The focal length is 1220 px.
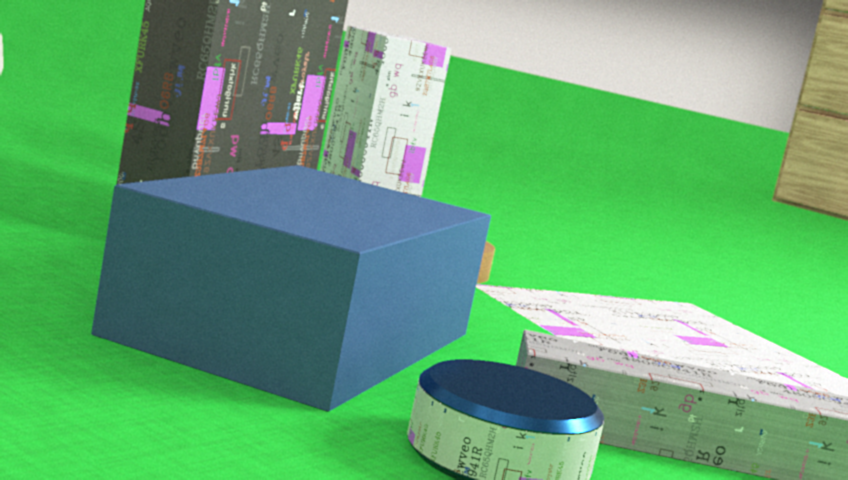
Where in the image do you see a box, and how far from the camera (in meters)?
(385, 109), 0.983 meters

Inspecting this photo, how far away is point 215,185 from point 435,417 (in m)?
0.204

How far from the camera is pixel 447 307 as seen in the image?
0.709m

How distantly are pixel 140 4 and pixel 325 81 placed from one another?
398.2 cm

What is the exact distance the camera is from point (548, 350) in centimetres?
61.2

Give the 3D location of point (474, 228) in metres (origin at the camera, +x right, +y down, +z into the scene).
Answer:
(0.030, -0.007, 0.720)

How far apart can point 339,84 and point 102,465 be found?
2.096 feet

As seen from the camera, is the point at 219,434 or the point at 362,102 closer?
the point at 219,434

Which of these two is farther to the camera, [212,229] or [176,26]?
[176,26]

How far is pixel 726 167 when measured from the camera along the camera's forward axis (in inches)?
101.03

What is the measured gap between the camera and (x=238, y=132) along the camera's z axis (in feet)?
2.744

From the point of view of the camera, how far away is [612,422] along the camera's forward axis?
60.4 centimetres

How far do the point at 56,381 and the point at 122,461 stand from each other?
87mm

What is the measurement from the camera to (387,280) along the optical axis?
600mm

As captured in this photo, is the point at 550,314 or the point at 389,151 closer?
the point at 550,314

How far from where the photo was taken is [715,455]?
60.5 centimetres

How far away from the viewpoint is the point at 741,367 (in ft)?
2.710

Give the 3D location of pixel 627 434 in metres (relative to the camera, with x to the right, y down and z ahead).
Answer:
(0.101, 0.097, 0.605)
